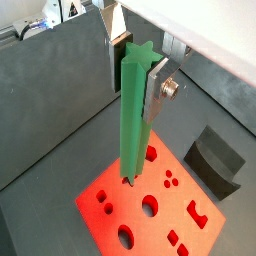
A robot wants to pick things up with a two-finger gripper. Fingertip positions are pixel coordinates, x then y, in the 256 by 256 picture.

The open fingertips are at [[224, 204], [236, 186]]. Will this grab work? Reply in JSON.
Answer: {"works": false, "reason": "off_balance"}

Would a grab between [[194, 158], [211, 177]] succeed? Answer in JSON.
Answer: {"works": false, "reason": "too_narrow"}

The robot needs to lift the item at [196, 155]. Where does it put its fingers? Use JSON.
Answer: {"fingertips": [[190, 167], [209, 159]]}

